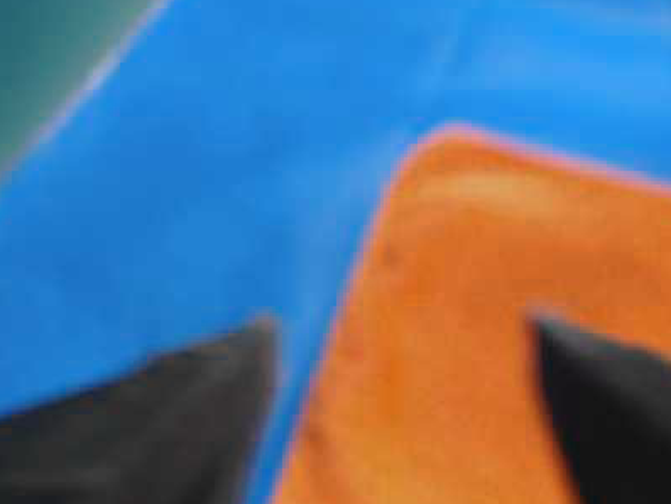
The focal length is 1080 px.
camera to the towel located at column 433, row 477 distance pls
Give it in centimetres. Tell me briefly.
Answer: About 37.5 cm from the camera.
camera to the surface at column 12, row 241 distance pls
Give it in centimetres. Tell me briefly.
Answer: About 46.0 cm from the camera.
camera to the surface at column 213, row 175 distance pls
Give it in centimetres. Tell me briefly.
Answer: About 49.1 cm from the camera.
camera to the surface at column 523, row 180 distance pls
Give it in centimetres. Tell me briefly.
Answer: About 48.9 cm from the camera.
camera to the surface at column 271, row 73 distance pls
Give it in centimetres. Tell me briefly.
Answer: About 54.7 cm from the camera.
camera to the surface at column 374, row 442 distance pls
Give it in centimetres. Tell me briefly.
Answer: About 38.5 cm from the camera.
